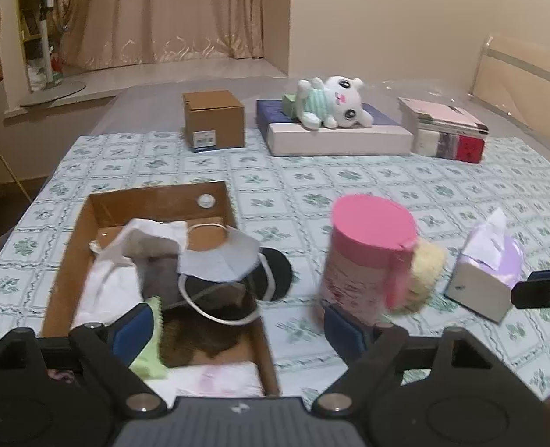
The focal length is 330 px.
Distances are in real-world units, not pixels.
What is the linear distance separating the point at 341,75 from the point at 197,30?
104.9 cm

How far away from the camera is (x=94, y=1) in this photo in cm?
153.6

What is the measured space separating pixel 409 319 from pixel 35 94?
186.6 cm

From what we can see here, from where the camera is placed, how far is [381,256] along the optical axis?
0.941 ft

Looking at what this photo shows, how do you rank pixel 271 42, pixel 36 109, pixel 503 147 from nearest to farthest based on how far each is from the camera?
pixel 503 147, pixel 36 109, pixel 271 42

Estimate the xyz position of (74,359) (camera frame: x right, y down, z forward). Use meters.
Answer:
(-0.056, 0.039, 0.074)

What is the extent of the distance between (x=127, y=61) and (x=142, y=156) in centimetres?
165.7

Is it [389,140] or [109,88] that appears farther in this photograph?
[109,88]

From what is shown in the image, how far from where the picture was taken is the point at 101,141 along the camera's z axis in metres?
0.731

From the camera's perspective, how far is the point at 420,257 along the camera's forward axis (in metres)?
0.362

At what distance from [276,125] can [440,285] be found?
490 mm

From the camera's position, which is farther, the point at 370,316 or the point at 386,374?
the point at 370,316

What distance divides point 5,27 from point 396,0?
200.4cm

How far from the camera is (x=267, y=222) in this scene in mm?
513

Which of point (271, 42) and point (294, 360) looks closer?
point (294, 360)

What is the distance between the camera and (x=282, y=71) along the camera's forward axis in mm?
1577

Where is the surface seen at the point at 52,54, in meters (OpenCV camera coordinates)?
(-1.387, -1.105, 1.527)

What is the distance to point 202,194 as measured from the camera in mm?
483

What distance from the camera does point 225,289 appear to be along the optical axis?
307 mm

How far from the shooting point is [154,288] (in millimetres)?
309

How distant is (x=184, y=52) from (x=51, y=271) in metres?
1.980

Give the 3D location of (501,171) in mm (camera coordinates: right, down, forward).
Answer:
(653, -148, 764)

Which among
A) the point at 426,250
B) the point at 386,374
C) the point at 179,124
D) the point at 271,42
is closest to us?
the point at 386,374
